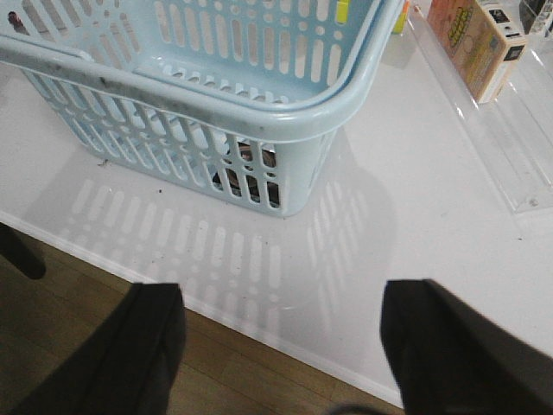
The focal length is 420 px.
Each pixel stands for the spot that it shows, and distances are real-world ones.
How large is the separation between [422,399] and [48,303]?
4.334 ft

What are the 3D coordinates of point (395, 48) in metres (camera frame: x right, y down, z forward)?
(0.156, -0.191, 0.551)

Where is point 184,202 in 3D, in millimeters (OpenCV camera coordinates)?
(-92, 5, 438)

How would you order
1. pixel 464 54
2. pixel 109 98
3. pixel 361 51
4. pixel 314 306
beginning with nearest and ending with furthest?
pixel 361 51
pixel 109 98
pixel 314 306
pixel 464 54

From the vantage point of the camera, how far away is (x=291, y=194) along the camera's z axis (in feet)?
1.239

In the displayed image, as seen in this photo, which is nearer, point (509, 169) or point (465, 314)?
point (465, 314)

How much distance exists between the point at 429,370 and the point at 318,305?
30.7 cm

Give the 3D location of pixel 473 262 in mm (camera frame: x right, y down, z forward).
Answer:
(186, 60, 398)

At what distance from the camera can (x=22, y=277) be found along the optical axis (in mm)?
1240

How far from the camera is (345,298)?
383 mm

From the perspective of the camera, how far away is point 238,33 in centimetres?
49.0

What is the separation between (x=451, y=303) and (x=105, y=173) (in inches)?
16.88

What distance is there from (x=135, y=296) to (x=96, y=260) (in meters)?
0.337

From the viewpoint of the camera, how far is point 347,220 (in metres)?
0.424

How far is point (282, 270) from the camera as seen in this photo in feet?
1.307

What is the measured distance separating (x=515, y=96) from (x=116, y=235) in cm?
47.3

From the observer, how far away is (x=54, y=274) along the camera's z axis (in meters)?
1.241

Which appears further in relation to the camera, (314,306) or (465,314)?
(314,306)

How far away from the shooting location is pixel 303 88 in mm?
495

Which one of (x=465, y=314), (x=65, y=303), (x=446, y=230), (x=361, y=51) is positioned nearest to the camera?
(x=465, y=314)

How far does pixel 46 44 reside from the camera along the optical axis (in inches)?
11.34

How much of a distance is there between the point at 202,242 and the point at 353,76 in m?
0.224

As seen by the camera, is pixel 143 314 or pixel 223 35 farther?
pixel 223 35
